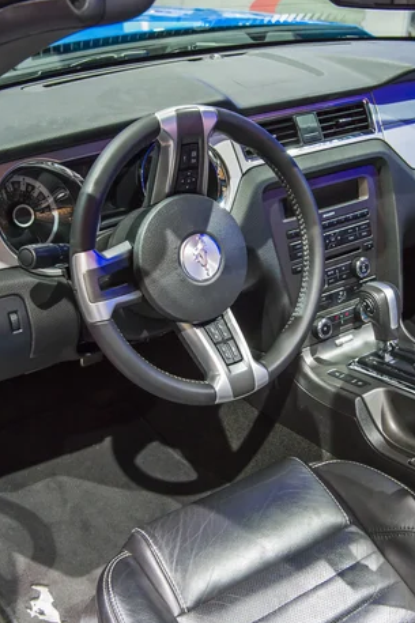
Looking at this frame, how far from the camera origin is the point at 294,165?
5.06ft

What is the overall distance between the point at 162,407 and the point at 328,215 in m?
0.86

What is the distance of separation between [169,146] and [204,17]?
1.25m

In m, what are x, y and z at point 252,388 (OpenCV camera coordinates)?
(0.09, 0.15, 1.48)

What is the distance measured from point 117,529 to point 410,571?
1.01 meters

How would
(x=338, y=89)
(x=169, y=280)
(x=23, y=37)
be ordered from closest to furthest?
(x=23, y=37) < (x=169, y=280) < (x=338, y=89)

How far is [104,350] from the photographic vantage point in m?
1.35

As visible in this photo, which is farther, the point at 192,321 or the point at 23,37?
the point at 192,321

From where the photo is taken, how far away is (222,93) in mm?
1938

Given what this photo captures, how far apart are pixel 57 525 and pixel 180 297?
1118 mm

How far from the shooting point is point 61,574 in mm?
2092

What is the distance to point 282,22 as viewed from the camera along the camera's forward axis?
2642mm

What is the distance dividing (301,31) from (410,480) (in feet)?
5.24

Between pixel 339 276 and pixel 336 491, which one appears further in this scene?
pixel 339 276

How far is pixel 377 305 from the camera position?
210 cm

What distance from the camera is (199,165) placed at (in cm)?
144

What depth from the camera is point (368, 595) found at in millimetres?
1444

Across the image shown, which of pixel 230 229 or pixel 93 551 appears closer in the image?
pixel 230 229

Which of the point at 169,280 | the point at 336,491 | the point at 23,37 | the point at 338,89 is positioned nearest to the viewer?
the point at 23,37

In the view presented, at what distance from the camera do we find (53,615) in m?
1.98

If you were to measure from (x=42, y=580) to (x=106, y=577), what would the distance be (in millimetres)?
718

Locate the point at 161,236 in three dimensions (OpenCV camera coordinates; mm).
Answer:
(-82, -134, 1380)

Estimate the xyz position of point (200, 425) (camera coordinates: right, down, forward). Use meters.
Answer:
(-0.02, 0.36, 2.43)
